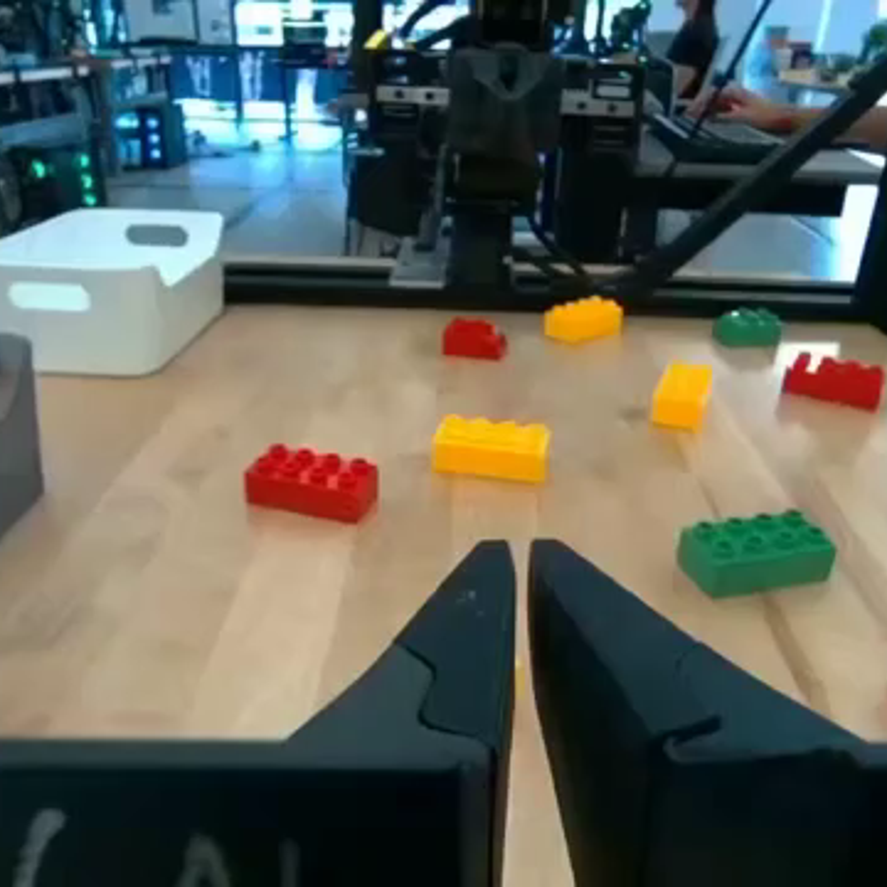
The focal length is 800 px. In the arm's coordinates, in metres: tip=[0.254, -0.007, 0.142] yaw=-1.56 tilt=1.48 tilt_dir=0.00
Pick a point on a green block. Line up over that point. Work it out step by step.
Green block: pixel (745, 555)
Spot straight below the gripper: below the image
Gap right in the image ~ 0.128 m
Gap up in the image ~ 0.212 m
Image right, in the arm's axes = (cos(yaw), sin(yaw)) = (cos(-1.56), sin(-1.56)) = (0.011, -1.000)
Image up, in the arm's axes = (-sin(yaw), cos(yaw)) = (1.000, 0.011)
Move = gap right * image right + gap up * image up = 0.128 * (0.011, -1.000) + 0.212 * (1.000, 0.011) = (0.213, -0.126) m
Goal = tip + move = (0.254, -0.007) + (0.213, -0.126) = (0.467, -0.133) m
Length of the move = sqrt(0.213**2 + (-0.126)**2) = 0.247 m
Lined up to begin with (within 0.02 m)? 0.247 >= 0.02, so no
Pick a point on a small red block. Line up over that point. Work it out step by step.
Small red block: pixel (319, 484)
Spot straight below the gripper: below the image
Gap right in the image ~ -0.070 m
Gap up in the image ~ 0.269 m
Image right, in the arm's axes = (cos(yaw), sin(yaw)) = (cos(-1.56), sin(-1.56)) = (0.011, -1.000)
Image up, in the arm's axes = (-sin(yaw), cos(yaw)) = (1.000, 0.011)
Move = gap right * image right + gap up * image up = -0.070 * (0.011, -1.000) + 0.269 * (1.000, 0.011) = (0.268, 0.073) m
Goal = tip + move = (0.254, -0.007) + (0.268, 0.073) = (0.522, 0.066) m
Length of the move = sqrt(0.268**2 + 0.073**2) = 0.278 m
Lined up to begin with (within 0.02 m)? 0.278 >= 0.02, so no
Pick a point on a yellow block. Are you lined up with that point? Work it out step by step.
Yellow block: pixel (481, 447)
Spot straight below the gripper: below the image
Gap right in the image ~ 0.014 m
Gap up in the image ~ 0.314 m
Image right, in the arm's axes = (cos(yaw), sin(yaw)) = (cos(-1.56), sin(-1.56)) = (0.011, -1.000)
Image up, in the arm's axes = (-sin(yaw), cos(yaw)) = (1.000, 0.011)
Move = gap right * image right + gap up * image up = 0.014 * (0.011, -1.000) + 0.314 * (1.000, 0.011) = (0.314, -0.011) m
Goal = tip + move = (0.254, -0.007) + (0.314, -0.011) = (0.568, -0.018) m
Length of the move = sqrt(0.314**2 + (-0.011)**2) = 0.314 m
Lined up (within 0.02 m)? 0.314 >= 0.02, so no
